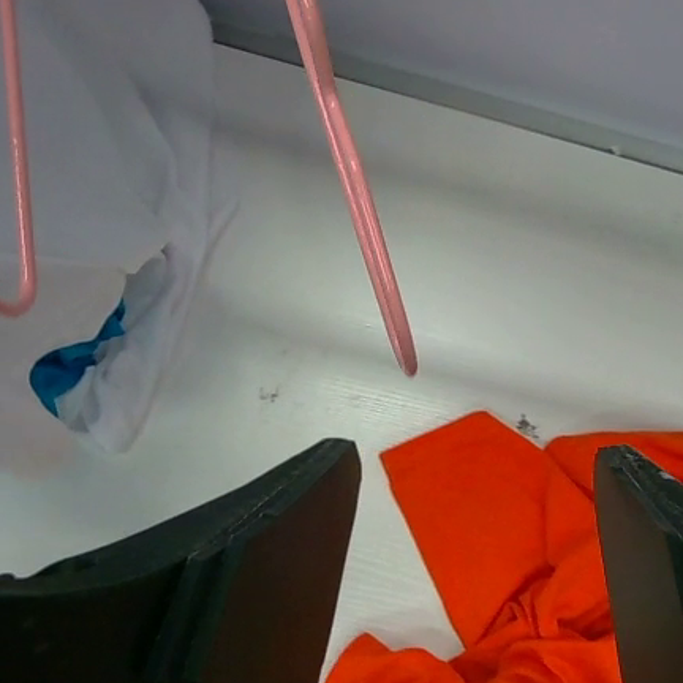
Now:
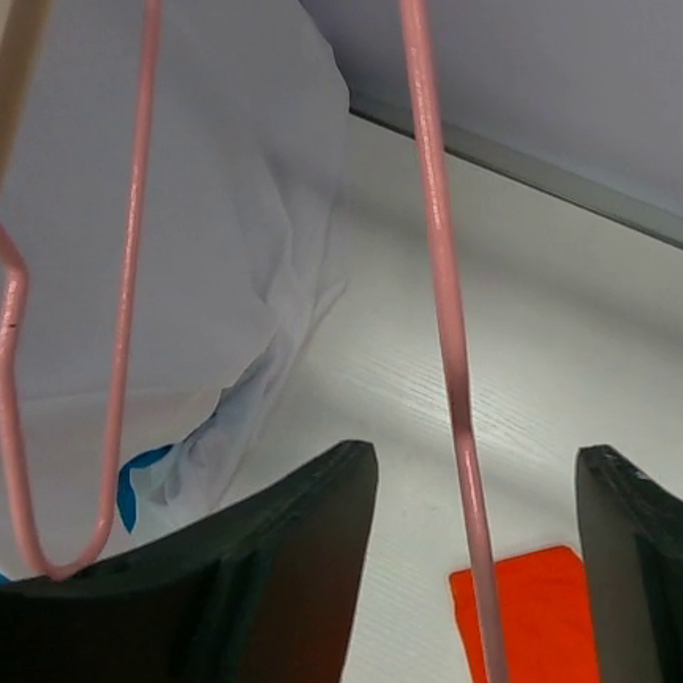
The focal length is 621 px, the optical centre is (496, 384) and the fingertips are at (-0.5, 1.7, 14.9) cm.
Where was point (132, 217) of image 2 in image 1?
[12, 106]
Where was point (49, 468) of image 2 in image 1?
out of view
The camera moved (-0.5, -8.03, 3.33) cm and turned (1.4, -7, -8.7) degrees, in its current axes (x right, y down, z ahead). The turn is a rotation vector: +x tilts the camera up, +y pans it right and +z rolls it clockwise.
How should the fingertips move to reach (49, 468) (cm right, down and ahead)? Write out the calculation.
In image 1: out of view, so can't triangulate
Estimated depth ≈ 24.8 cm
Right of the camera ≈ -18.1 cm
Down from the camera ≈ 3.4 cm
Offset = (right, down, depth) − fingertips = (-18.1, 3.4, 24.8) − (-0.5, 1.7, 14.9) = (-17.6, 1.7, 9.9) cm
If I closed now, would that point be between the fingertips? no
